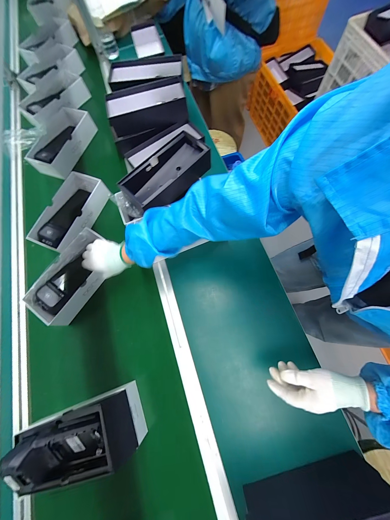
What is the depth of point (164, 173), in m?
0.542
